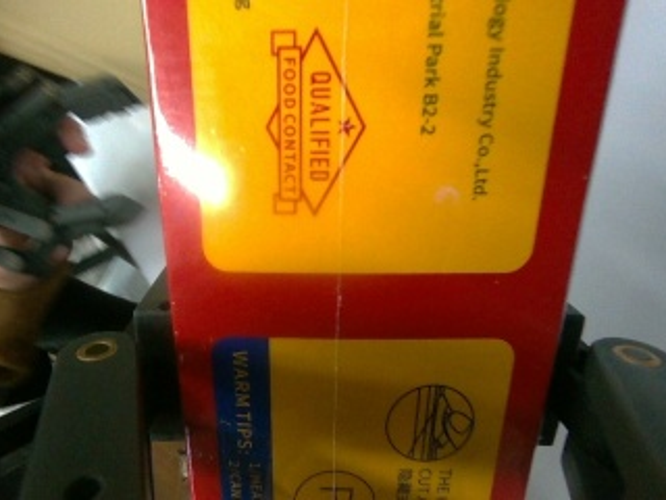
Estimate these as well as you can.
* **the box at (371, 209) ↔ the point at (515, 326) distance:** 1.1 inches
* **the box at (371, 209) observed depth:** 2.4 inches
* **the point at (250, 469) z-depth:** 3.0 inches
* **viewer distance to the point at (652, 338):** 6.8 inches
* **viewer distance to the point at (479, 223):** 2.5 inches
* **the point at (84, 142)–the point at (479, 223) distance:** 10.9 inches
